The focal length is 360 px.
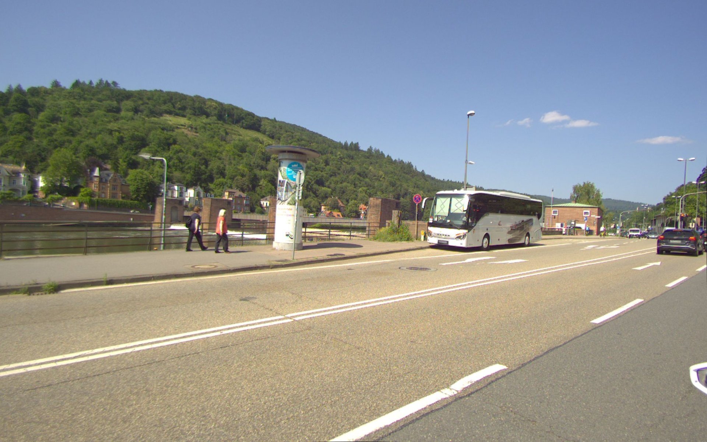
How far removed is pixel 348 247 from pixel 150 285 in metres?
10.00

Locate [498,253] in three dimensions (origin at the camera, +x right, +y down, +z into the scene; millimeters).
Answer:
(7151, 1450, 18241)

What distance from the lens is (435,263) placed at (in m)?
13.3

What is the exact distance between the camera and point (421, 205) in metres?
21.4

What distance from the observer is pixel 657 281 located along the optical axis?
1009 centimetres

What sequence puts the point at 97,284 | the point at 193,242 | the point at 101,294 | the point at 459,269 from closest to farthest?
1. the point at 101,294
2. the point at 97,284
3. the point at 459,269
4. the point at 193,242

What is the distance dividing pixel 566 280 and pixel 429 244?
11954mm

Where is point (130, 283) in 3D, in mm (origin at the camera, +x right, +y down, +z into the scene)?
(-5409, 1369, 8677)

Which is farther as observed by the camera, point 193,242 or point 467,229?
point 467,229

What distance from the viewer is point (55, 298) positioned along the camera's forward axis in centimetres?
710

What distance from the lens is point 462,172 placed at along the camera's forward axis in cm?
3028

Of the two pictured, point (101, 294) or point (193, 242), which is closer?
point (101, 294)

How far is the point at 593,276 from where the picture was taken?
35.5 ft

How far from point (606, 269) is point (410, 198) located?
1382 cm

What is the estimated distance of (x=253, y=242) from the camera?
56.8ft

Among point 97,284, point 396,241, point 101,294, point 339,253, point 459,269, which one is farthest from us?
point 396,241

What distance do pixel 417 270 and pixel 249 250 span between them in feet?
22.3

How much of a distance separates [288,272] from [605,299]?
26.3 ft

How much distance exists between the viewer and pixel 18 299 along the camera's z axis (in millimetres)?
6876

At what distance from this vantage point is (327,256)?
46.3 ft

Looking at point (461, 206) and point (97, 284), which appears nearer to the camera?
point (97, 284)

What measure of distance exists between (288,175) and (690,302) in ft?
43.4

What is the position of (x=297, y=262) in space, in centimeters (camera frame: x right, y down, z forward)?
(-208, 132, 1281)
